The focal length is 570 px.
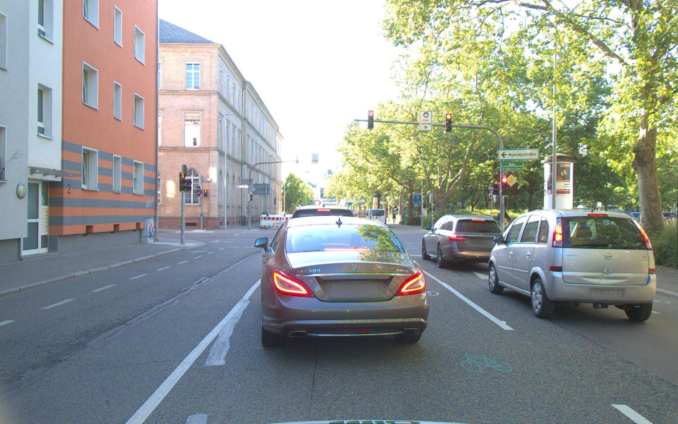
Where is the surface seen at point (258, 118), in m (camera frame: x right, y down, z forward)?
(-10.02, -9.95, 66.49)

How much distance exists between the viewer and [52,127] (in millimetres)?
17256

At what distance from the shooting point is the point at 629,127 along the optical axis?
18.4 metres

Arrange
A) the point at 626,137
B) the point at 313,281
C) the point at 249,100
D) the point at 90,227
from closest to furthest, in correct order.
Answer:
1. the point at 313,281
2. the point at 626,137
3. the point at 90,227
4. the point at 249,100

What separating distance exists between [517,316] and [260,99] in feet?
191

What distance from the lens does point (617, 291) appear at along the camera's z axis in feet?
26.5

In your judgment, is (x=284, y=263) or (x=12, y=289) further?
(x=12, y=289)

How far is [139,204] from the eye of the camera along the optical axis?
2474cm

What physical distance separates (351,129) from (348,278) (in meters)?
65.8

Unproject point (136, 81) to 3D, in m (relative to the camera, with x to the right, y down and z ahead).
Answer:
(-8.89, -5.17, 24.38)

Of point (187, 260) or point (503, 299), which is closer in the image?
point (503, 299)

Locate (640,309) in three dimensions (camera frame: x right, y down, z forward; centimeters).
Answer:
(449, 146, 866)

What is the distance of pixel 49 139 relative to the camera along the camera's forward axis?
55.8 ft

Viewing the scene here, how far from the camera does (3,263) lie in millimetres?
14856

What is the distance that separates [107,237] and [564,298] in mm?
18215

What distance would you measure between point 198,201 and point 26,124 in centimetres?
2922

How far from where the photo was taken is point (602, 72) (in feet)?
61.8

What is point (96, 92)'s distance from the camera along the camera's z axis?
2043 centimetres

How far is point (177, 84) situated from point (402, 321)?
4201cm

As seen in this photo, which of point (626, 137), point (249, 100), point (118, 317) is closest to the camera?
point (118, 317)

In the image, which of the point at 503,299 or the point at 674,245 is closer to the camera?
the point at 503,299

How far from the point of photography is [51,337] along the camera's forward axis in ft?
23.5

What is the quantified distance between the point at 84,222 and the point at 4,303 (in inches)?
388
